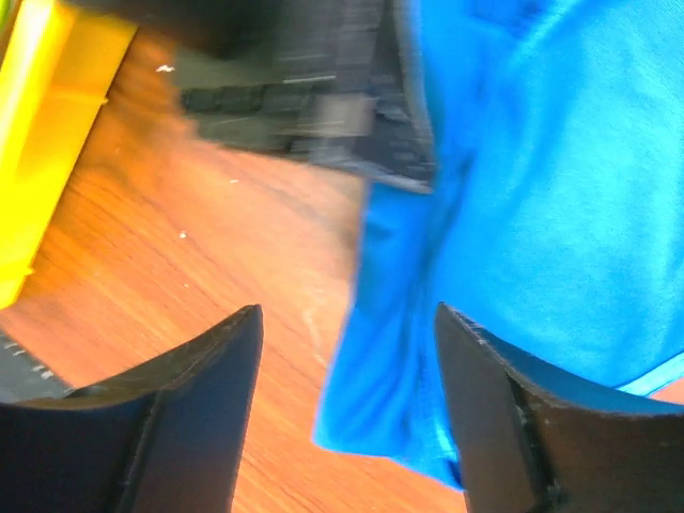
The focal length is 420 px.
(1) What distance separates the point at <553, 146> from the point at <56, 51> (centimeters)?
Solution: My estimate is 21.7cm.
(2) How much distance separates the camera from the point at <546, 99> (centimeters)?
Solution: The camera is 17.9cm from the point at <546, 99>.
(3) depth from camera for the point at <571, 89>
In centimeters, please.
Solution: Somewhere near 17.6cm.
